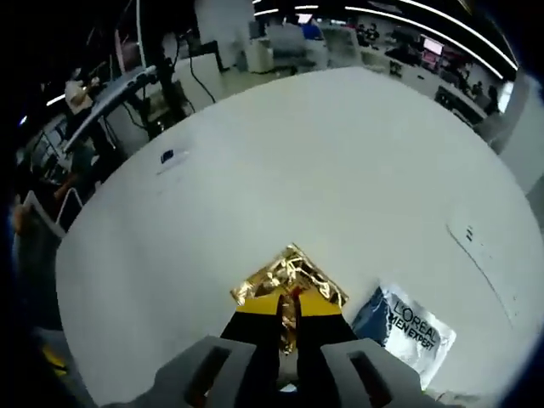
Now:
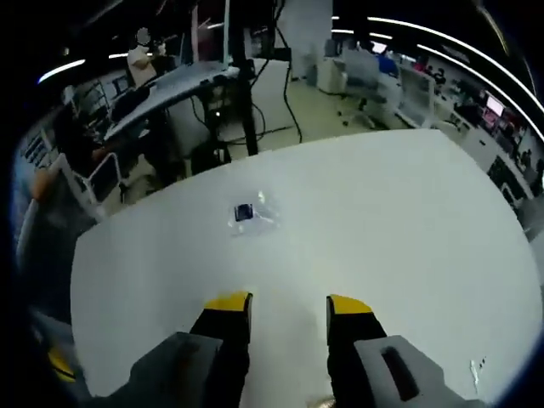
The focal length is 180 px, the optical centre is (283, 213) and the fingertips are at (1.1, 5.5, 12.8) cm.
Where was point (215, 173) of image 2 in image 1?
[148, 145]
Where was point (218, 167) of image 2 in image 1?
[150, 142]
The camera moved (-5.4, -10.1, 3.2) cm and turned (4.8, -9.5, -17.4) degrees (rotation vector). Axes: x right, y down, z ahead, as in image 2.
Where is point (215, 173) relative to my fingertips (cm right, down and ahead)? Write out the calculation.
Same point in image 1: (148, 145)
Lens distortion: too large to triangulate
Depth by eye ≈ 25.8 cm
Right of the camera ≈ -10.5 cm
Down from the camera ≈ -6.1 cm
Offset = (right, down, depth) - fingertips = (-10.5, -6.1, 25.8) - (1.1, 5.5, 12.8) = (-11.6, -11.6, 13.0) cm
Between the fingers? no
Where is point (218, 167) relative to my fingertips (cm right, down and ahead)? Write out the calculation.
Same point in image 1: (150, 142)
Lens distortion: too large to triangulate
Depth by eye ≈ 26.6 cm
Right of the camera ≈ -10.3 cm
Down from the camera ≈ -7.2 cm
Offset = (right, down, depth) - fingertips = (-10.3, -7.2, 26.6) - (1.1, 5.5, 12.8) = (-11.4, -12.7, 13.8) cm
Between the fingers? no
